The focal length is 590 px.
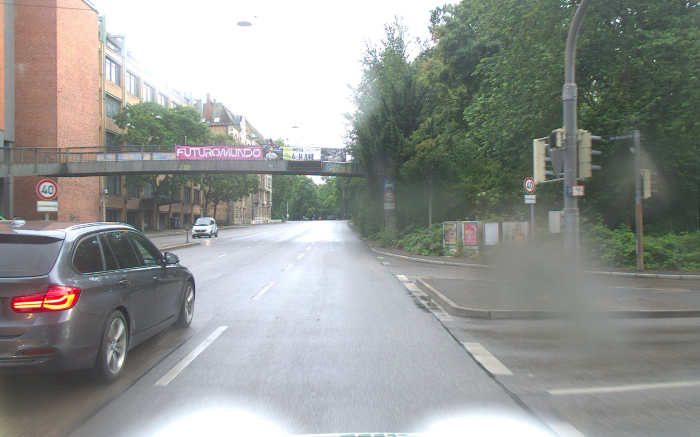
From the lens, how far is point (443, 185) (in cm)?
2975

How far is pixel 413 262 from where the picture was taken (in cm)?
2242

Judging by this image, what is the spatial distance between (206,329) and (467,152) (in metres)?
25.1

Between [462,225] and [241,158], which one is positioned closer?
[462,225]

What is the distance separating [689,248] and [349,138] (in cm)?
2486

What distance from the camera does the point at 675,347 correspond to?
7.55 meters

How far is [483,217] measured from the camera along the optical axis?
27278mm

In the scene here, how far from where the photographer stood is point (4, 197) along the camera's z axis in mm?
38397

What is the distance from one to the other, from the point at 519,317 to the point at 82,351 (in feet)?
22.4

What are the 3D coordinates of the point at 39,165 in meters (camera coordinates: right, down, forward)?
(-20.23, -3.04, 37.63)

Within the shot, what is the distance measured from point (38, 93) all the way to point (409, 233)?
106 feet

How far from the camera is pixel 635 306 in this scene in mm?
10452

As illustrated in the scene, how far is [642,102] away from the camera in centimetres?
2387

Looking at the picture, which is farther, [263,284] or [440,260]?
[440,260]

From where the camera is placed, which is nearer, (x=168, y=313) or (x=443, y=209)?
(x=168, y=313)

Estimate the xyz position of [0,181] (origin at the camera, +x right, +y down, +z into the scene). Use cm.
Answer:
(-2315, -208, 3833)

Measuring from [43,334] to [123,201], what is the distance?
6990 centimetres

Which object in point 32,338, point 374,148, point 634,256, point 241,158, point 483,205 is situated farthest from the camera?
point 241,158

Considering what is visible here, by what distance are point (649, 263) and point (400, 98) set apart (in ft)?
55.8

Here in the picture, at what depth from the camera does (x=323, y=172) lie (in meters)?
42.6

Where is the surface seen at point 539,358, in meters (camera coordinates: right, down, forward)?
(2.15, 1.60, 6.89)

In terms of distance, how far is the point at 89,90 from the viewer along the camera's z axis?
50210 millimetres

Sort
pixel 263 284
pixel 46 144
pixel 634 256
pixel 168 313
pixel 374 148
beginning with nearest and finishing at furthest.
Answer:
pixel 168 313 < pixel 263 284 < pixel 634 256 < pixel 374 148 < pixel 46 144
